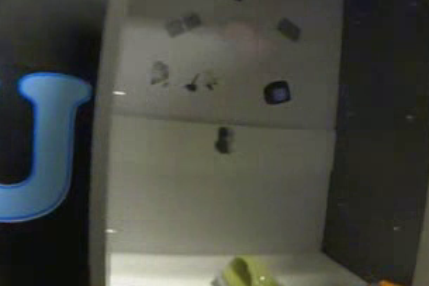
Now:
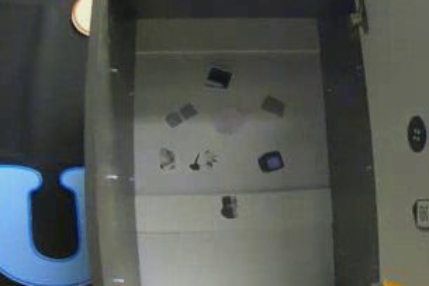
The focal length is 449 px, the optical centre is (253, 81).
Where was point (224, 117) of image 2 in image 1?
[232, 34]
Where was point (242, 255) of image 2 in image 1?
[230, 199]
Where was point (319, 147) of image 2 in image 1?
[331, 83]
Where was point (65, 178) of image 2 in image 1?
[26, 85]
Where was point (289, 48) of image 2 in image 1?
out of view
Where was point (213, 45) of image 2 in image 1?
out of view
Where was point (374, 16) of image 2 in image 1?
out of view
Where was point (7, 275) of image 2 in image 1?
out of view
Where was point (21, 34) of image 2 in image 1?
out of view
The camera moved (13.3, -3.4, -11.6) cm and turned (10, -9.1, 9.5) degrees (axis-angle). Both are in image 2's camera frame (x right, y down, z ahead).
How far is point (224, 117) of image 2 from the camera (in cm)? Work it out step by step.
Same point in image 1: (232, 34)
Lens distortion: too large to triangulate
Depth by eye ≈ 82.3 cm
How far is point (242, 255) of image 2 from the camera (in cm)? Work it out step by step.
Same point in image 1: (230, 199)
Lens distortion: too large to triangulate
Depth by eye ≈ 74.6 cm
